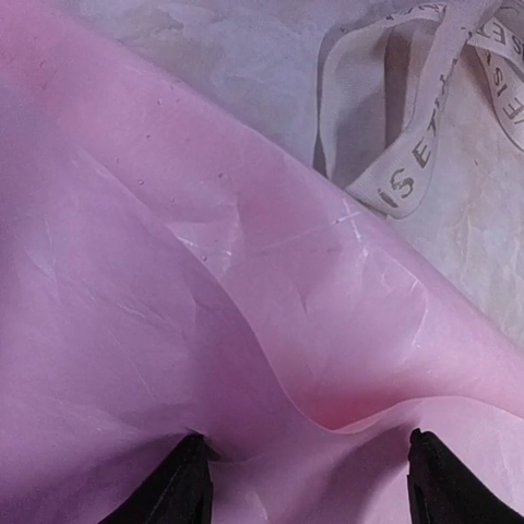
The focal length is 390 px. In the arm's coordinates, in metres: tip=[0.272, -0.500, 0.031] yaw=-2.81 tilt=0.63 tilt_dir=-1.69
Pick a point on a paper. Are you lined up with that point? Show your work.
Paper: at (171, 274)
Where the gripper would land if lowered straight down: (309, 453)
Error right in the image: about -0.033 m
Error up in the image: about 0.047 m
Image right, in the arm's axes = (cos(yaw), sin(yaw)) = (cos(-2.81), sin(-2.81)) = (-0.946, -0.326)
Image up, in the arm's axes = (-sin(yaw), cos(yaw)) = (0.326, -0.946)
Move = error right * image right + error up * image up = -0.033 * (-0.946, -0.326) + 0.047 * (0.326, -0.946) = (0.047, -0.034) m
New position = tip + move = (0.272, -0.500) + (0.047, -0.034) = (0.319, -0.534) m
Length of the move = sqrt(0.047^2 + (-0.034)^2) = 0.058 m
Lined up (within 0.02 m)? 0.058 >= 0.02, so no
